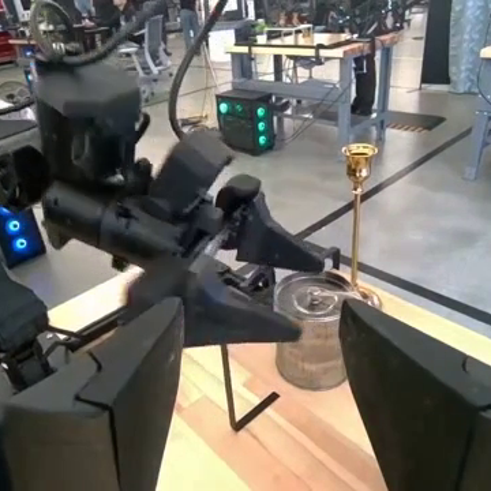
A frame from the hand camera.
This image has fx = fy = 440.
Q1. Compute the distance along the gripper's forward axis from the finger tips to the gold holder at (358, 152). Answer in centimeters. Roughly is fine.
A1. 33 centimeters

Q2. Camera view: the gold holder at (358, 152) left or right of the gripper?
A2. right

